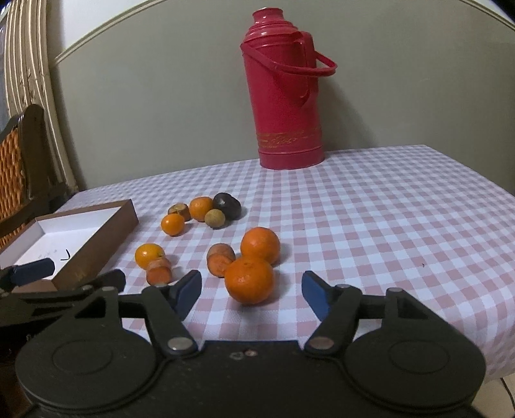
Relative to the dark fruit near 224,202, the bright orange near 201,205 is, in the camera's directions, 3.4 centimeters left, 0.3 centimeters down and 1.1 centimeters forward.
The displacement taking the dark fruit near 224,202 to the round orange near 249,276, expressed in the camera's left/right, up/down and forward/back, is 3.5 centimeters right, 6.5 centimeters down and 13.9 centimeters back.
